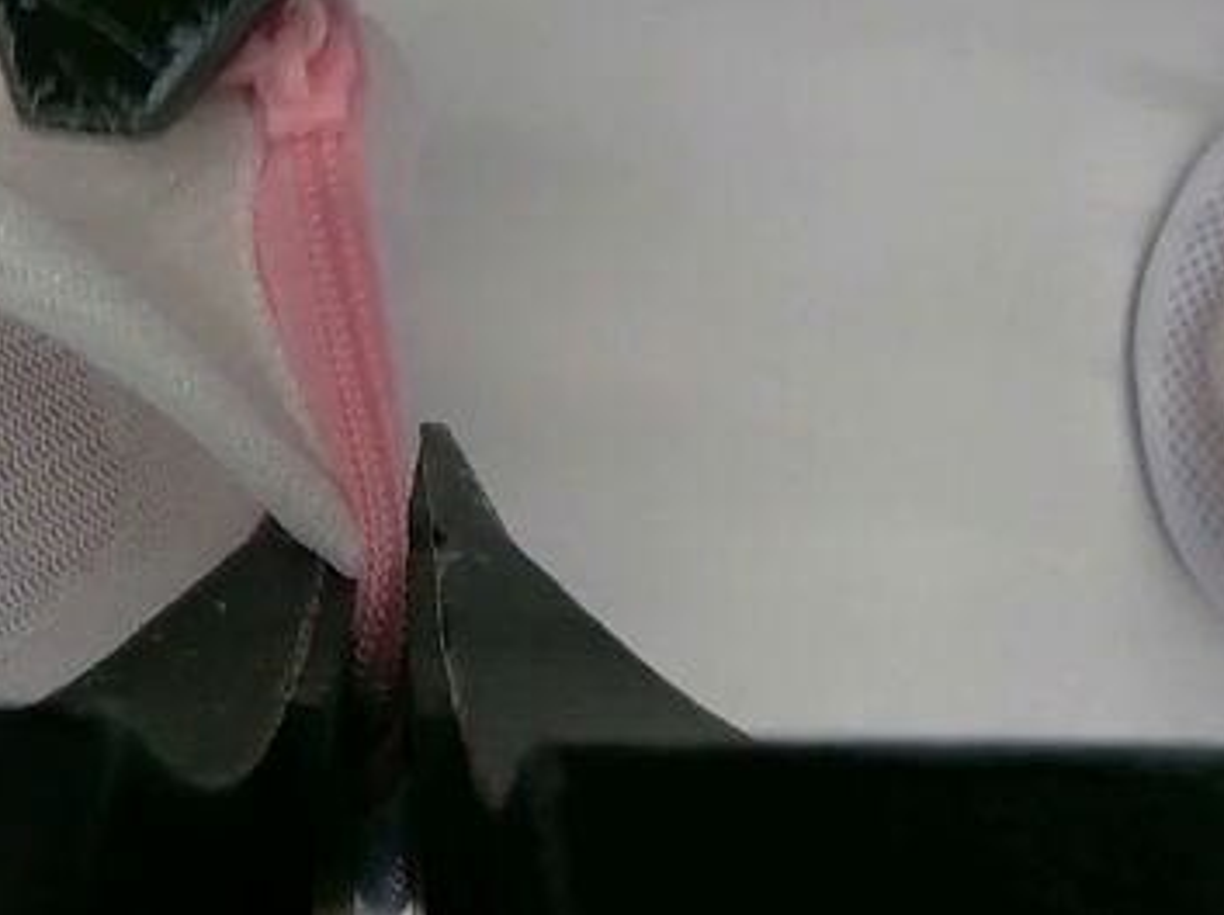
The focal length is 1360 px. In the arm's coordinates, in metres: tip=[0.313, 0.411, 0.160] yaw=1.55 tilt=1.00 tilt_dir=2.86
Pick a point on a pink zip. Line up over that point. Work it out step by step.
Pink zip: at (327, 254)
Spot straight below the gripper: (129, 428)
Offset right in the image ≈ -0.020 m (measured parallel to the ground, though from here the point appears right of the landing spot)
Offset up in the image ≈ 0.019 m
Image right, in the arm's axes = (cos(yaw), sin(yaw)) = (cos(1.55), sin(1.55)) = (0.021, 1.000)
Image up, in the arm's axes = (-sin(yaw), cos(yaw)) = (-1.000, 0.021)
Move = offset right * image right + offset up * image up = -0.020 * (0.021, 1.000) + 0.019 * (-1.000, 0.021) = (-0.019, -0.020) m
Target = tip + move = (0.313, 0.411) + (-0.019, -0.020) = (0.294, 0.391) m
Length of the move = sqrt((-0.019)^2 + (-0.020)^2) = 0.028 m
Lined up before the move (within 0.02 m)? 0.028 >= 0.02, so no
